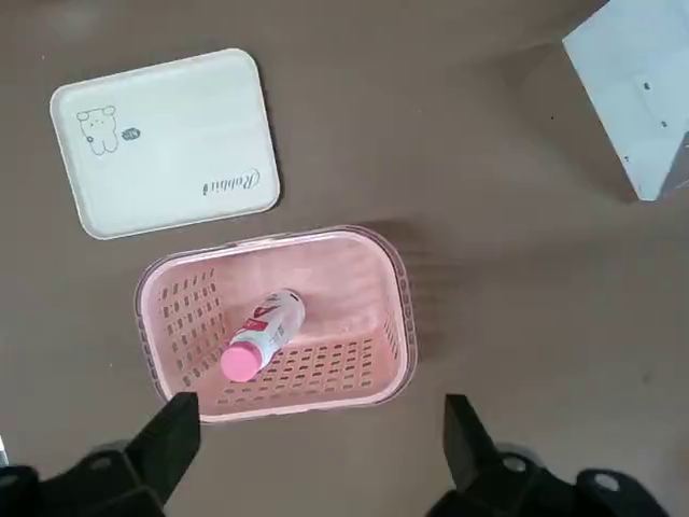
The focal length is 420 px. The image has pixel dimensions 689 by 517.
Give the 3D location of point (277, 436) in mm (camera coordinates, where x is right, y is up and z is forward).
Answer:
(-110, -274, 661)

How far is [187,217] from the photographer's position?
2.000ft

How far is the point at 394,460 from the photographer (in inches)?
25.69

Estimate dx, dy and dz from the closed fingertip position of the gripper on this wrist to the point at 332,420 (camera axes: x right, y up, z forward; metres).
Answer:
(-0.014, -0.192, 0.493)

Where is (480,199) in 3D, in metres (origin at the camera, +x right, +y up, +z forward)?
(0.185, 0.089, 0.575)

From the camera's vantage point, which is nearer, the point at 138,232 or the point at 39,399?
the point at 138,232

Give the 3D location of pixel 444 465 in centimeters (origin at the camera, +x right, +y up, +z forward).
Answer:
(15.2, -31.4, 64.8)

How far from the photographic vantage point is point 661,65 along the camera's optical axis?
404 millimetres

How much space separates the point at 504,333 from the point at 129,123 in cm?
61.7

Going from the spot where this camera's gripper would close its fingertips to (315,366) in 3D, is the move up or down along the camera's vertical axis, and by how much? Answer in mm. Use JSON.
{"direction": "down", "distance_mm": 85}

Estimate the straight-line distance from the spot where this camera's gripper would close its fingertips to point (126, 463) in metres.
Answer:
0.07

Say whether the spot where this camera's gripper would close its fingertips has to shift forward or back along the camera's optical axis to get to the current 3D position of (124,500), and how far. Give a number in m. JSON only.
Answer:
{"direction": "back", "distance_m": 0.078}

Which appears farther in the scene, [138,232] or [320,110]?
[138,232]

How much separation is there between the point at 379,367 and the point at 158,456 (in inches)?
16.15

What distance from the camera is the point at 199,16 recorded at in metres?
0.56

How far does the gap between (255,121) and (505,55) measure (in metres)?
0.34

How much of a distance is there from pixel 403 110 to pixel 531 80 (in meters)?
0.17

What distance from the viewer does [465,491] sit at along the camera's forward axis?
0.08 metres

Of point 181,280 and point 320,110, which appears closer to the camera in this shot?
point 181,280

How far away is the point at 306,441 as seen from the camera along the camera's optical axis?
65.9 cm

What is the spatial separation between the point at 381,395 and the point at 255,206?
0.32m

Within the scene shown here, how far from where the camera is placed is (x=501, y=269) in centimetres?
58.9

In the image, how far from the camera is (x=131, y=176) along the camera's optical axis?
60.6cm

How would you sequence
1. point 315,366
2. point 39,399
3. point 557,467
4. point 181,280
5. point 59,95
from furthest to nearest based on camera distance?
point 39,399 > point 557,467 > point 59,95 > point 315,366 > point 181,280

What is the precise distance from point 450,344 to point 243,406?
305 millimetres

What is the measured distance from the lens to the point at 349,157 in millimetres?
579

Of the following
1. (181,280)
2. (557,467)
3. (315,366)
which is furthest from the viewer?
(557,467)
